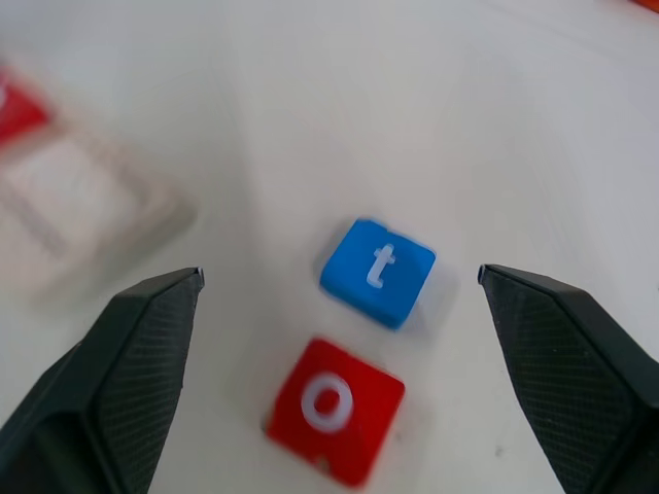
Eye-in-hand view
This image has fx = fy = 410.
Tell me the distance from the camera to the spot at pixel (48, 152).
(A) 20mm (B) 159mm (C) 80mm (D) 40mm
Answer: B
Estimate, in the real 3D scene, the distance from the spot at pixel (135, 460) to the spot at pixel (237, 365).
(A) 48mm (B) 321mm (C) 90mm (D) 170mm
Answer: A
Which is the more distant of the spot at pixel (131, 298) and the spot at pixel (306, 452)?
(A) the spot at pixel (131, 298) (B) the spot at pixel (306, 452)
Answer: B
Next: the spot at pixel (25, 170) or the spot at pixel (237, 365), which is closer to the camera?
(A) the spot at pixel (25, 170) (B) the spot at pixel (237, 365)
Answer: B
